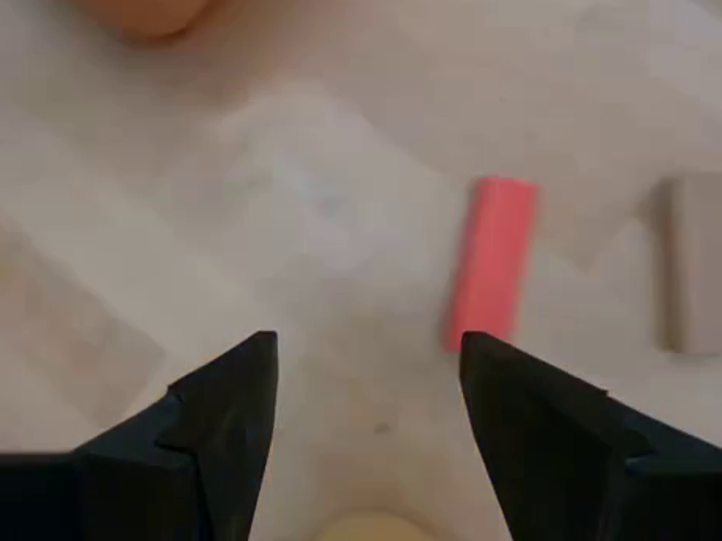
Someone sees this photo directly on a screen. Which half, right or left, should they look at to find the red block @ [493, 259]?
Right.

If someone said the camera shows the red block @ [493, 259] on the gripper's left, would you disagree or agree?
Disagree.

